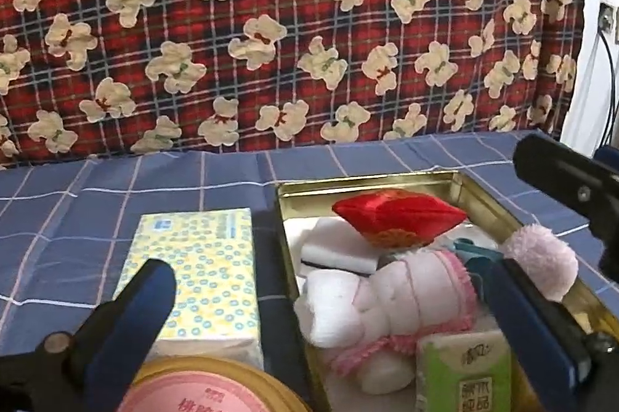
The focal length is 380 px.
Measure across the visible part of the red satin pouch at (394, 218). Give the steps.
Physical span: about 7.7 cm
Edge pixels: (351, 225), (462, 209)
Span in pixels = sqrt((462 - 351)^2 + (225 - 209)^2) = 112 px
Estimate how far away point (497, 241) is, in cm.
32.3
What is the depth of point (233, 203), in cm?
40.3
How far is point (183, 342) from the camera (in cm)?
17.3
